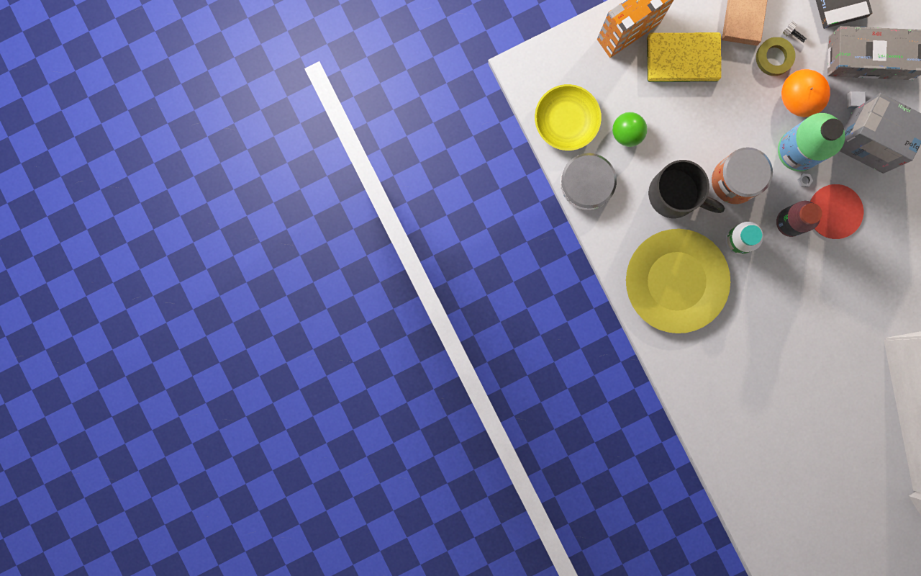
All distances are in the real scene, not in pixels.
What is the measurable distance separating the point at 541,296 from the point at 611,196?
2.276 ft

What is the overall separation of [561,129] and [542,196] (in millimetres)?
652

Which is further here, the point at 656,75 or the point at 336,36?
the point at 336,36

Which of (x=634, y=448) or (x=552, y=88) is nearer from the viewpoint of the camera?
(x=552, y=88)

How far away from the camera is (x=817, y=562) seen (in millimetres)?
2292

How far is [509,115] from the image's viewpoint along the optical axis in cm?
297.7

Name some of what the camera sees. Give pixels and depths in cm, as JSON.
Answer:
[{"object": "ball", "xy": [629, 129], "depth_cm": 227.0}, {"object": "plate", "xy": [678, 281], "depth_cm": 230.8}]

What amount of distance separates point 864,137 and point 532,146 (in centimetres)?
50.0

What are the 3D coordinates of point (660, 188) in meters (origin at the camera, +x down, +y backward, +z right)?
(-0.154, -2.315, 0.310)

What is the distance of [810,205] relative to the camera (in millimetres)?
2180

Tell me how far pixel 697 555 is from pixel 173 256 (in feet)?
3.902

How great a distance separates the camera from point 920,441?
87.10 inches

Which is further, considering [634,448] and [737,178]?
[634,448]

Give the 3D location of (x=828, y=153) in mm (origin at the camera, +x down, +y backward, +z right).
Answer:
(-194, -2162, 532)

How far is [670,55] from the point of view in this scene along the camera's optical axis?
7.558 feet

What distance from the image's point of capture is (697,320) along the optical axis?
7.535 feet

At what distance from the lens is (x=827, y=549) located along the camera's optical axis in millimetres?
2293

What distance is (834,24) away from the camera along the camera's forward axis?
7.605 ft
